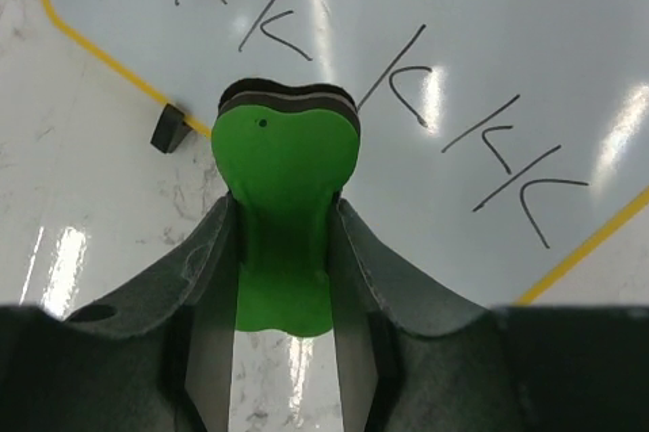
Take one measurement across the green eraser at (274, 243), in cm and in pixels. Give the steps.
Physical size ≈ 7.2 cm
Endpoints: (265, 329), (291, 87)
Size in pixels = sqrt((291 - 265)^2 + (329 - 87)^2) = 243 px
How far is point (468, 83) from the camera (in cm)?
26.6
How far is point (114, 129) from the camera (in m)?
0.350
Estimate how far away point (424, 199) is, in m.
0.295
